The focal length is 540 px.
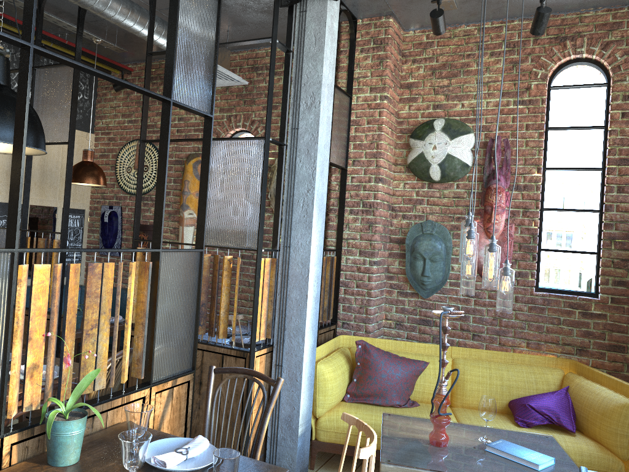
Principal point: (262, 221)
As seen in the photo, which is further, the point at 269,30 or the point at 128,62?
the point at 128,62

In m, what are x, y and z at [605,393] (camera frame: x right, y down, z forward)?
(2.12, 1.06, 3.35)

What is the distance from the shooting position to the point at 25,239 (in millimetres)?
4187

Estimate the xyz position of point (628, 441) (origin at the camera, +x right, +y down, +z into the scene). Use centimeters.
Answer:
(213, 128, 315)

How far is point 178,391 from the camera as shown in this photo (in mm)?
2563

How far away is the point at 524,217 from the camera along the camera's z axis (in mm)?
4107

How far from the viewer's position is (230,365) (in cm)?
322

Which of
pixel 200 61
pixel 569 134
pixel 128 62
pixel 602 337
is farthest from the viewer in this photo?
pixel 128 62

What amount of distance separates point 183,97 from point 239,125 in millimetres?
2884

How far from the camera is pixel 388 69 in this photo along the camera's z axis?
433 centimetres

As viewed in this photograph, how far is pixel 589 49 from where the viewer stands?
3953 mm

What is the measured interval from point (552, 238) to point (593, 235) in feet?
0.88

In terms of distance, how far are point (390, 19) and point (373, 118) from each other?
0.79 meters

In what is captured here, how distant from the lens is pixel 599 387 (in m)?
3.45

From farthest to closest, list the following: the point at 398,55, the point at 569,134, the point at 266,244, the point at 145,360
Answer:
the point at 266,244 > the point at 398,55 > the point at 569,134 > the point at 145,360

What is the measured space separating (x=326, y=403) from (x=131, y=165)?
3.53 m

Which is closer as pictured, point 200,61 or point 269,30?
point 200,61

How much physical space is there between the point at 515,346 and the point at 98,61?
4649 mm

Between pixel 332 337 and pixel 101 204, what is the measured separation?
127 inches

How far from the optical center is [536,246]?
160 inches

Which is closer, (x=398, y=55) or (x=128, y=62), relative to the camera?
(x=398, y=55)

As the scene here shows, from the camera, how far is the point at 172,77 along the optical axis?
239 centimetres

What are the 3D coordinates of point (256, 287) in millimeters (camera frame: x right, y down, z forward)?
(-38, 382, 3165)
